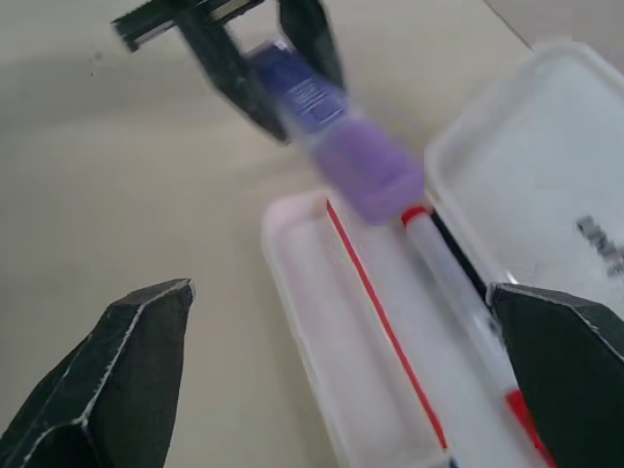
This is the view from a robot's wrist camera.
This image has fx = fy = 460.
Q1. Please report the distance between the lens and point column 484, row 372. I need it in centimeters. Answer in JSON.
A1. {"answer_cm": 20}

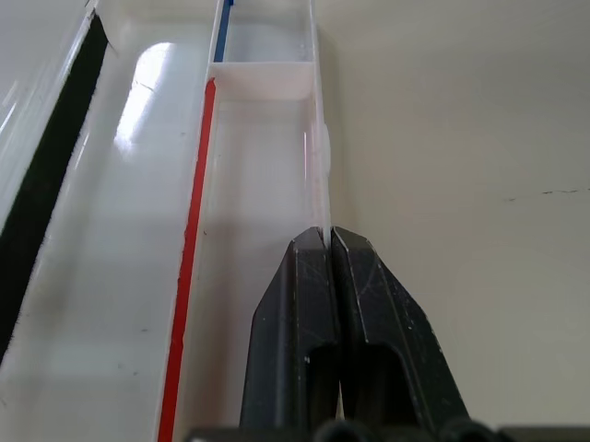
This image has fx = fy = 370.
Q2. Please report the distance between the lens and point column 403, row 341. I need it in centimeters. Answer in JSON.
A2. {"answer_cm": 6}

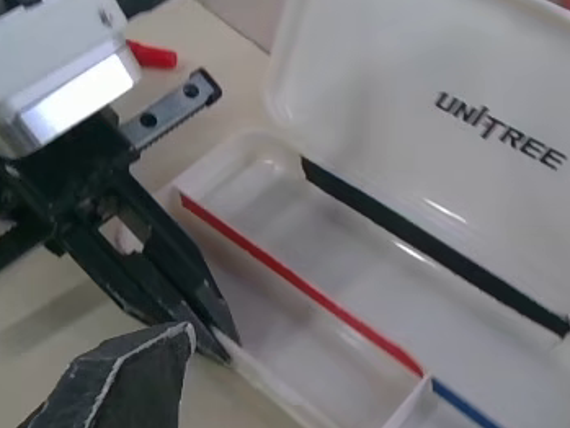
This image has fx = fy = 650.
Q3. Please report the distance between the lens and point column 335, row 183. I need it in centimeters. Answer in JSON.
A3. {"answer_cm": 29}

